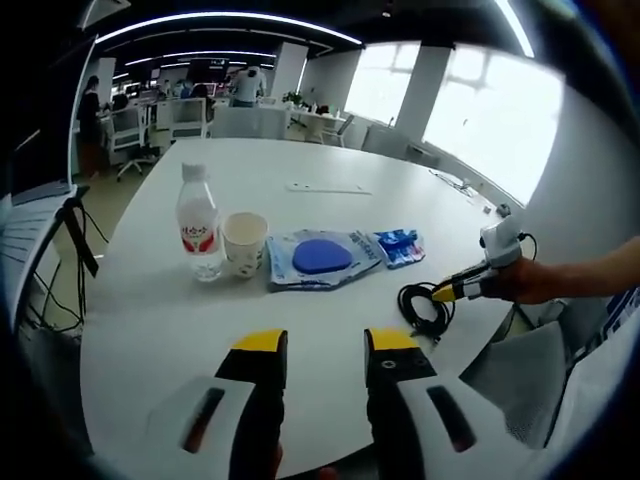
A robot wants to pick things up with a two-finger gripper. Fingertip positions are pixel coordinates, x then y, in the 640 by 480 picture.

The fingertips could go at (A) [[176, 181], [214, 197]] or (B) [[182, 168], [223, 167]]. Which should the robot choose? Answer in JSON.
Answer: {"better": "A", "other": "misses"}

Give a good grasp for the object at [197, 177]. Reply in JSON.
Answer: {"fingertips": [[169, 189], [219, 187]]}

